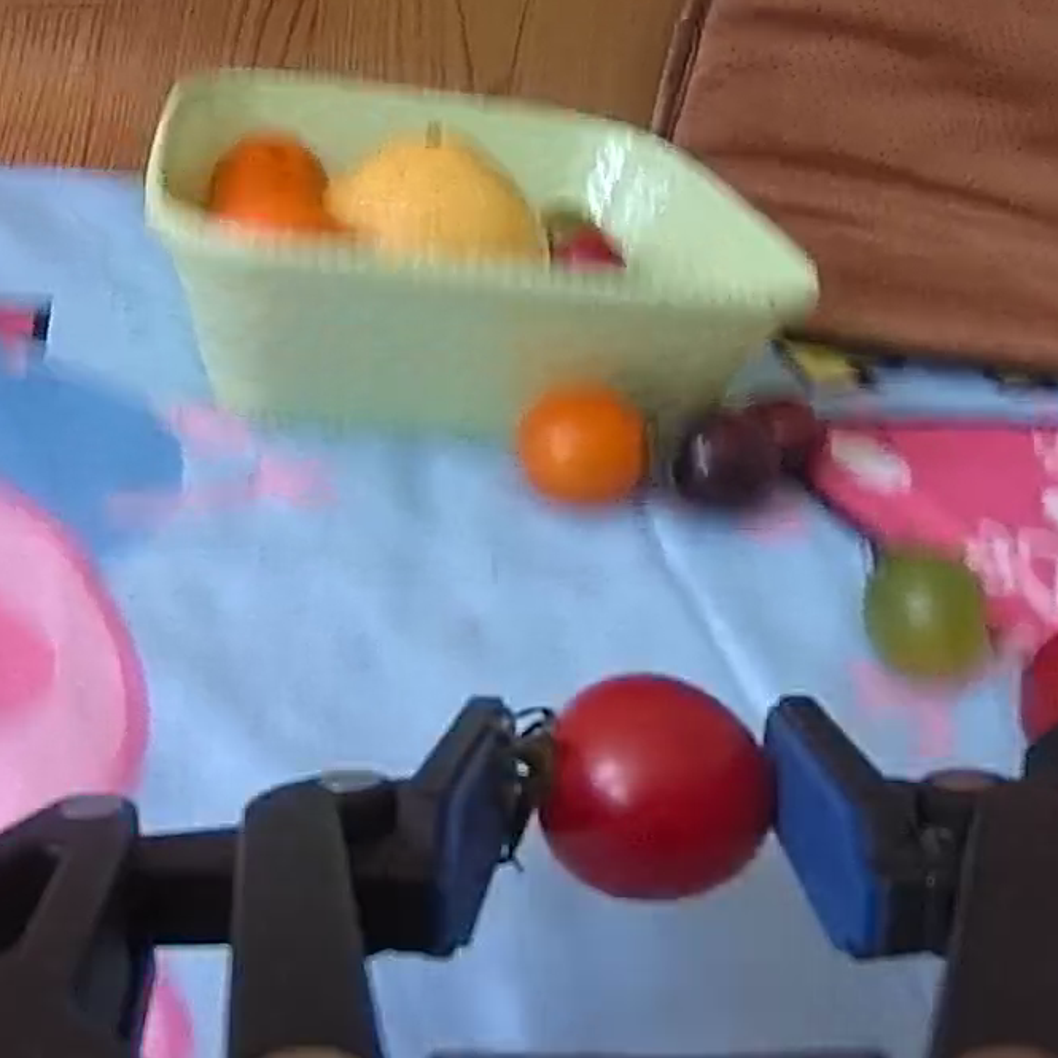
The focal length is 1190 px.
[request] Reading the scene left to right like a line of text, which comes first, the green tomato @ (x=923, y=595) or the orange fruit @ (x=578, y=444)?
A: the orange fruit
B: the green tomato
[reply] A
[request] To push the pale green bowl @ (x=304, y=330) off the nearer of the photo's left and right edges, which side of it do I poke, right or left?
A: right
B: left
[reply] A
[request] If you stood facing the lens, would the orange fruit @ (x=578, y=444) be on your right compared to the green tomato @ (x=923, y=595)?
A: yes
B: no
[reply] A
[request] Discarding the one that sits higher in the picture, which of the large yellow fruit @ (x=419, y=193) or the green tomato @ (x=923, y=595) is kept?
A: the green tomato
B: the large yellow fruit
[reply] A
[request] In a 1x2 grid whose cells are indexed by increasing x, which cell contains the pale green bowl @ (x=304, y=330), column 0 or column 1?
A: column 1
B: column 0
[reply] B
